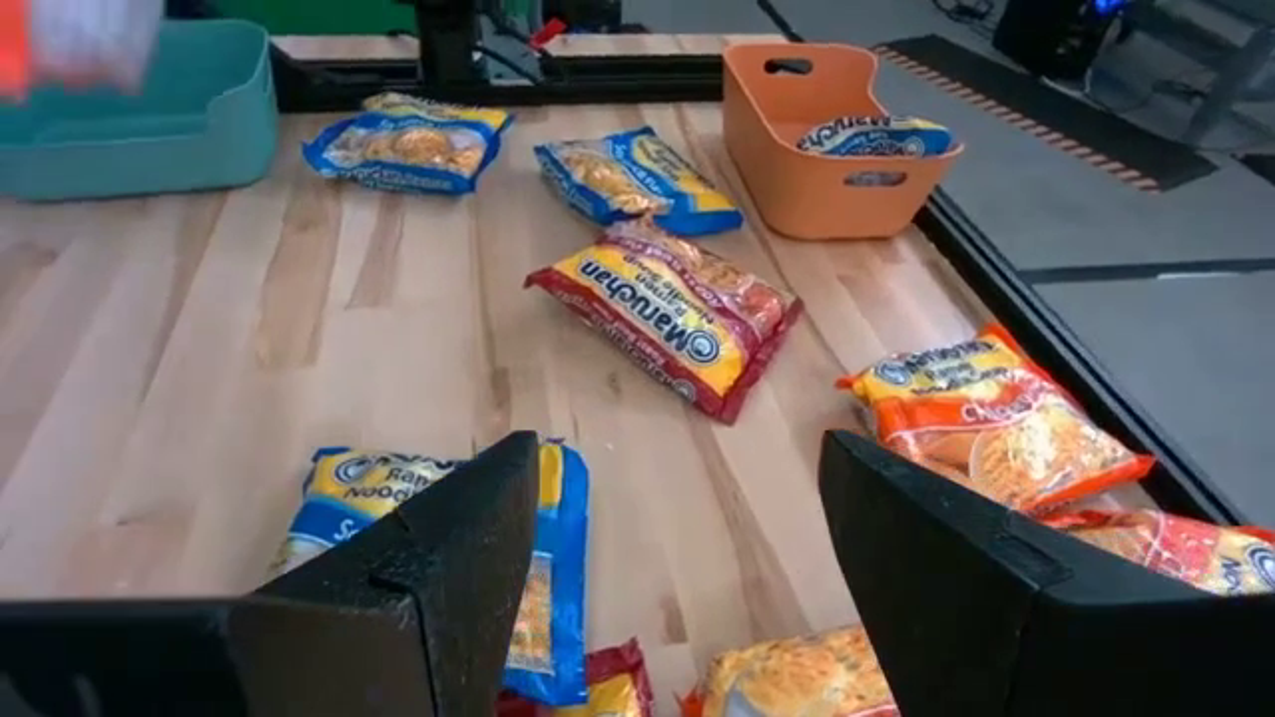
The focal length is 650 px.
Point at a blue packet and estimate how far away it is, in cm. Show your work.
Position in the image: (622, 178)
Endpoints: (540, 163), (718, 189)
Size in the image = √((718 − 540)² + (189 − 163)²) = 180 px
True size ≈ 14.1 cm
Depth = focal length × true size ÷ size in the image = 650 × 14.1 ÷ 180 = 50.9 cm
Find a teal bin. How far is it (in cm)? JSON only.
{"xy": [180, 138], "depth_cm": 45.5}
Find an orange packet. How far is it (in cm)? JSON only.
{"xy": [971, 411], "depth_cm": 33.6}
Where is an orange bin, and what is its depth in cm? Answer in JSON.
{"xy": [829, 198], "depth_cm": 46.0}
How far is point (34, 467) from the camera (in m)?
0.32
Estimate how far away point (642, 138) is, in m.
0.55
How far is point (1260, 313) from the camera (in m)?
1.86
